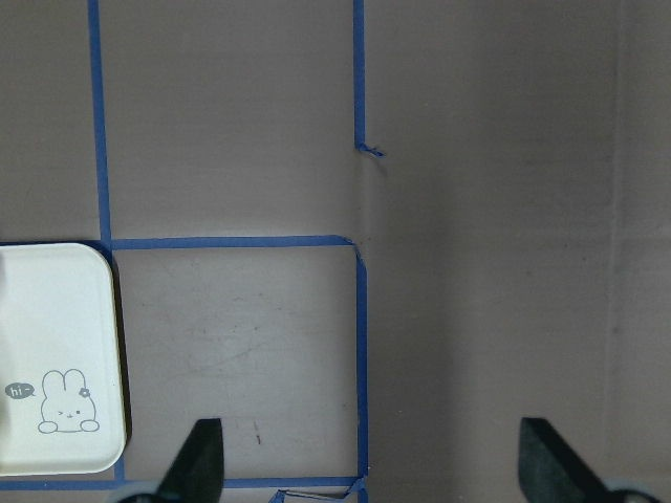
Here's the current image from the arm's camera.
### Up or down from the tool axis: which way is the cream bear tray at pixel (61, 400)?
down

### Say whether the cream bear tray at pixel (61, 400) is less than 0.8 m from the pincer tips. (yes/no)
yes

